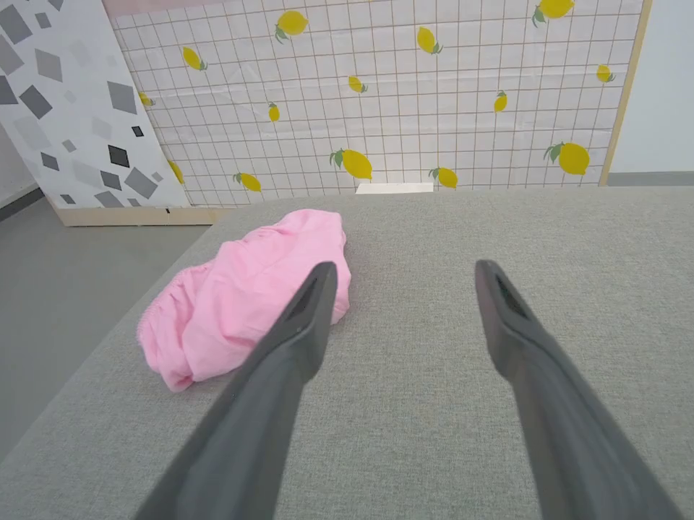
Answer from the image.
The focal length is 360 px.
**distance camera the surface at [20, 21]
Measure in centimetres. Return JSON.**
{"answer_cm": 94.1}

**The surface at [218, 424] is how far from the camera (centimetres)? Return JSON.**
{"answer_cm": 6.3}

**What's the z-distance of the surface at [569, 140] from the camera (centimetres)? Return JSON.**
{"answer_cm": 82.0}

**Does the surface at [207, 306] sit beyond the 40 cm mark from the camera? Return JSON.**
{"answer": false}

